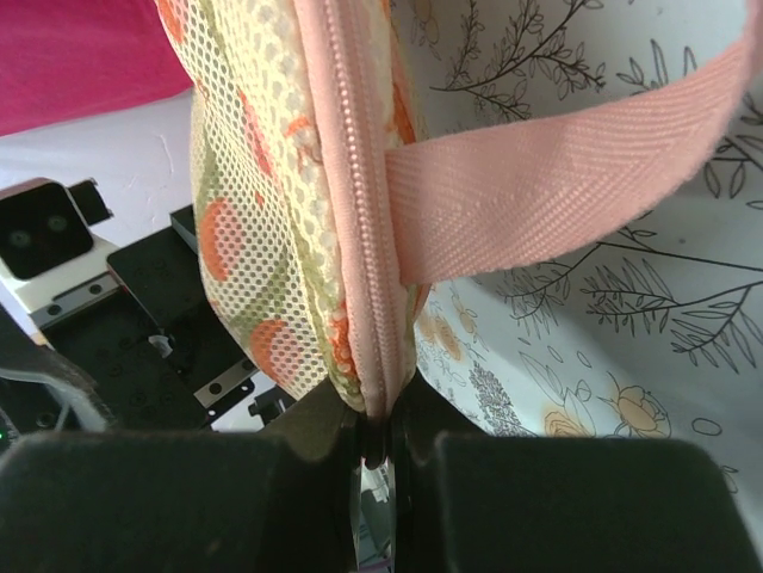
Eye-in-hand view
(1) distance left right from fingers to the laundry bag at (485, 152) (cm)?
Solution: 2.0 cm right to line up with the laundry bag at (485, 152).
